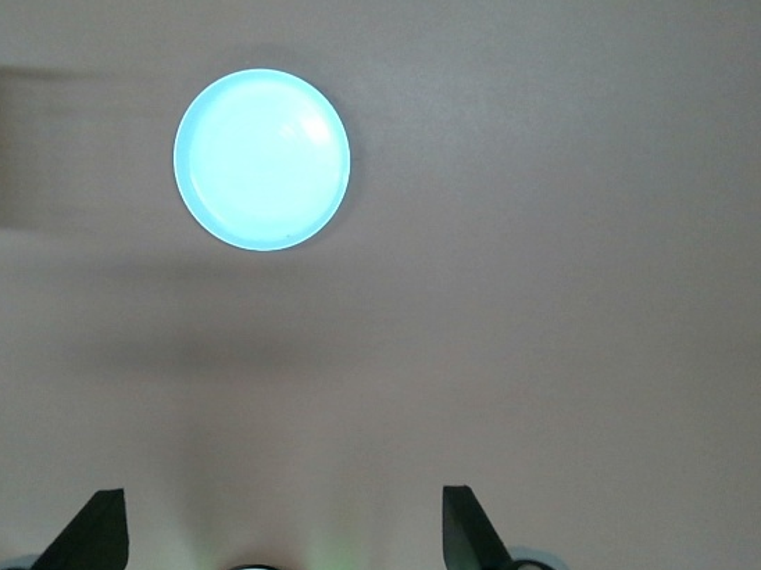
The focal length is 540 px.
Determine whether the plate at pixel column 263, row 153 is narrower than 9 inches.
Yes

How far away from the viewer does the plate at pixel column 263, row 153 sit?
22.3 inches

